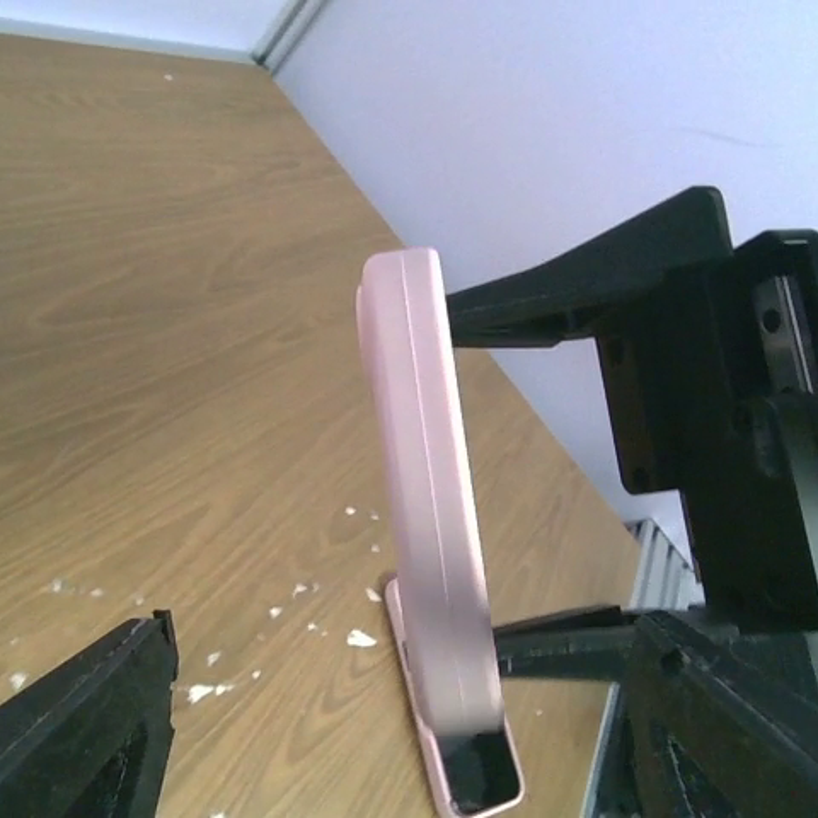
Query: Depth reading at the phone near 404,336 (mm)?
Result: Approx. 94mm
Query: the phone near 404,336, width
[mm]
Result: Approx. 11mm
Query: Okay, and how long is the phone near 404,336 (mm)?
Result: Approx. 68mm
